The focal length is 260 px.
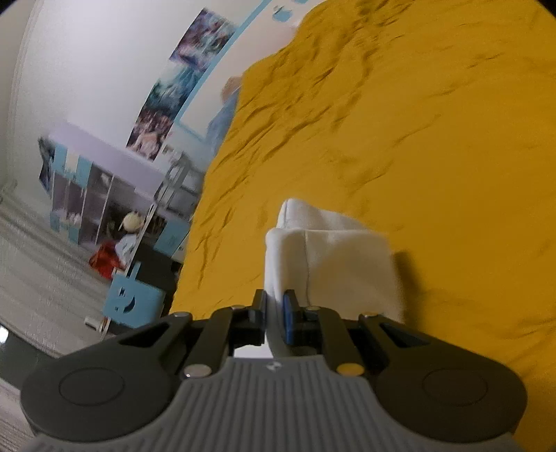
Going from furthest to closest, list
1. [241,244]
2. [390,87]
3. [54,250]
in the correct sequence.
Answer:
1. [54,250]
2. [241,244]
3. [390,87]

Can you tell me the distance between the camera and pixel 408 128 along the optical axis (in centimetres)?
35.9

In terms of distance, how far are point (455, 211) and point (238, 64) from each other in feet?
5.372

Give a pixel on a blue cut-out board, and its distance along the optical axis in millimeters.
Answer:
(132, 299), 1743 millimeters

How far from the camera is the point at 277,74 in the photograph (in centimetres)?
104.8

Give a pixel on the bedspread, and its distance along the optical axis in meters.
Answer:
(434, 156), 0.294 meters

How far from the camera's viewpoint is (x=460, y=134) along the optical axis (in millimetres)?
263

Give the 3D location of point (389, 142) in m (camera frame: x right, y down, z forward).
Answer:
(0.188, -0.156, 0.389)

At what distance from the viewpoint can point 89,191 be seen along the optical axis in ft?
6.270

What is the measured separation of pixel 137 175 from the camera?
6.279ft

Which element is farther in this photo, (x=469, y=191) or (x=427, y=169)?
(x=427, y=169)

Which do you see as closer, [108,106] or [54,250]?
[108,106]

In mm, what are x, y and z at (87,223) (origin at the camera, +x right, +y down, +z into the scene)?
(-2039, -120, 2254)

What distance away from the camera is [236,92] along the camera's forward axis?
1.266 metres

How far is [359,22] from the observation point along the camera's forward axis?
0.712 metres

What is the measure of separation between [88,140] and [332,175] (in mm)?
2207

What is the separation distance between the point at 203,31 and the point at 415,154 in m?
1.657

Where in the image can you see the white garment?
[334,257]

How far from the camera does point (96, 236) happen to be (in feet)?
8.038

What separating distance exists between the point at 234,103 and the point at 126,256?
171.0 cm
